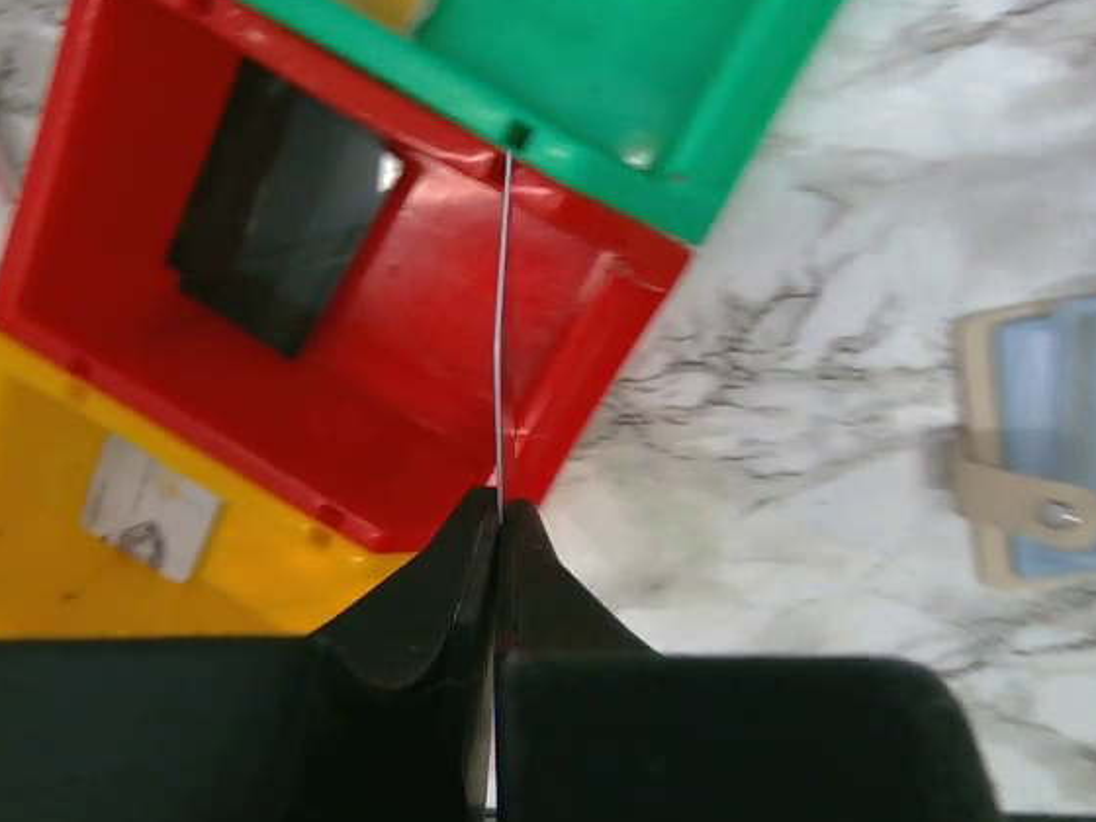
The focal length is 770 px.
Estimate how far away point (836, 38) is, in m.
0.241
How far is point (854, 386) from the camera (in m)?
0.271
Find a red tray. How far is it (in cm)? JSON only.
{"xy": [365, 429], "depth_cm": 27.8}
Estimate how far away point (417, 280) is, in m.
0.285
